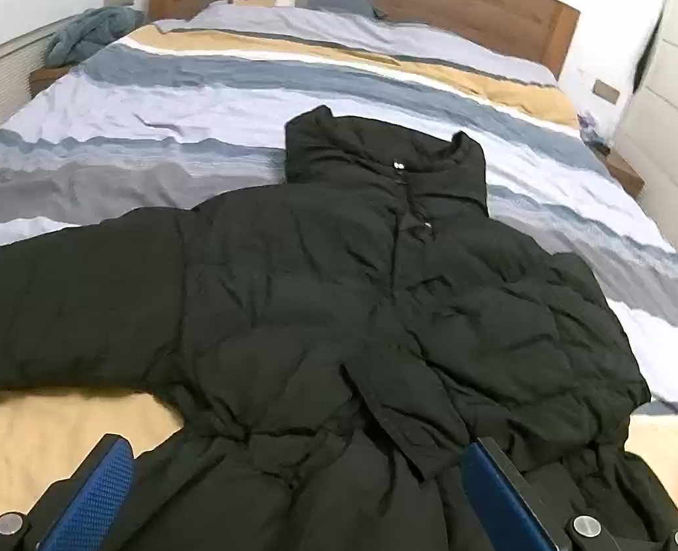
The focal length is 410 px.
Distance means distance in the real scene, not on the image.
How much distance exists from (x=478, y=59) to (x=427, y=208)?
1.162 metres

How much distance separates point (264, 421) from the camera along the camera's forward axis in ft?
0.872

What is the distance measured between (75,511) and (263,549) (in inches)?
6.77

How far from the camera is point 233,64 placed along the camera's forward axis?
1.011m

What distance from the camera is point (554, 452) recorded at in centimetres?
26.2

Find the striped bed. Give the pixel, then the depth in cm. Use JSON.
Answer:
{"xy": [223, 92], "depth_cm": 83.5}

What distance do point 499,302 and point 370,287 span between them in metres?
0.135

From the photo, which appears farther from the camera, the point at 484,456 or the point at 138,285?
the point at 138,285

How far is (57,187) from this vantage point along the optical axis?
1.585ft

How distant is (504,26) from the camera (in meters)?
1.417

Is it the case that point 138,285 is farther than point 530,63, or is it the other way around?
point 530,63

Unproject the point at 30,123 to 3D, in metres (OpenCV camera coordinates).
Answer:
(-0.621, -0.341, 0.620)

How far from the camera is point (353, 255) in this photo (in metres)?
0.437

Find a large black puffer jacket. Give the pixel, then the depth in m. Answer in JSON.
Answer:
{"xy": [355, 323], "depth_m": 0.358}

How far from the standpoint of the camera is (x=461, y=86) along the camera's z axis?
1256 mm

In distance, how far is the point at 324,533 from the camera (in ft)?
0.663

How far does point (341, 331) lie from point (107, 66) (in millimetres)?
1034

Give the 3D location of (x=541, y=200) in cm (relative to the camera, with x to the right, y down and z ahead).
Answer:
(39.9, -15.6, 72.4)

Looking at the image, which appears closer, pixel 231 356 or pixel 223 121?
pixel 231 356
